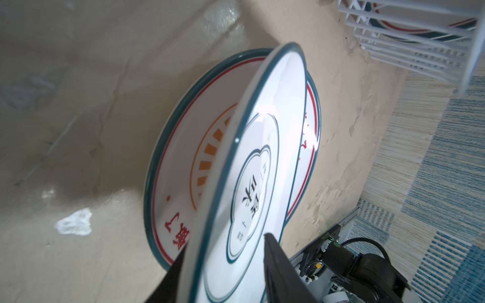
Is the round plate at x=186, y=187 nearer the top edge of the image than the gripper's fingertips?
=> Yes.
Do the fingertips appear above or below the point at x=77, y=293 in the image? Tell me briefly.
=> In the image, the fingertips are above the point at x=77, y=293.
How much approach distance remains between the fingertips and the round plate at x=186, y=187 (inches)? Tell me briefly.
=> Approximately 1.6 inches.
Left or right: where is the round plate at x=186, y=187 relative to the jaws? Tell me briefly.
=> That's left.
